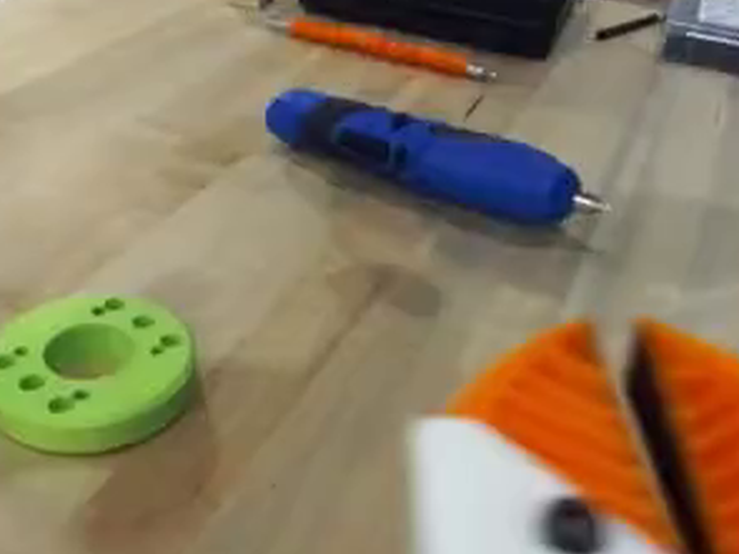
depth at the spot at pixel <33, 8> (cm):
77.8
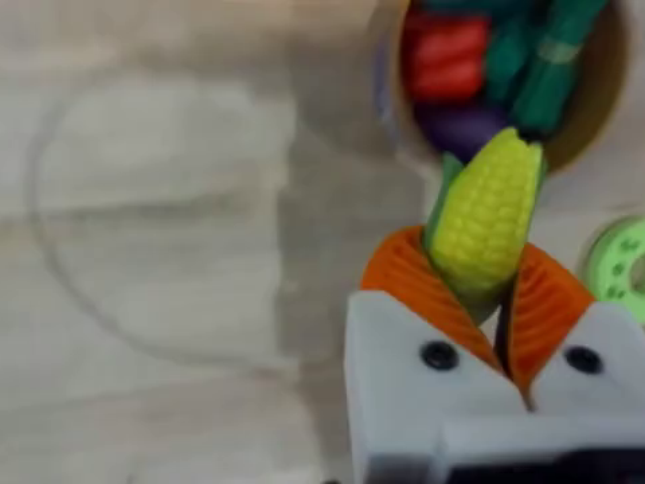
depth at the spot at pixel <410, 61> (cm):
30.8
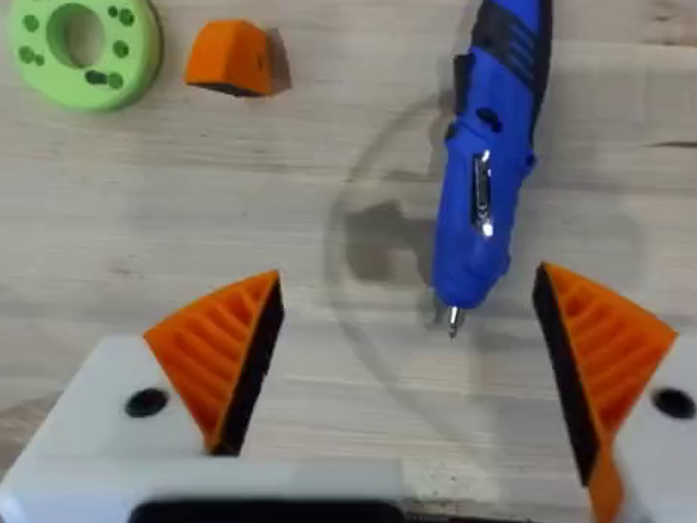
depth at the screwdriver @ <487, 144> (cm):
31.2
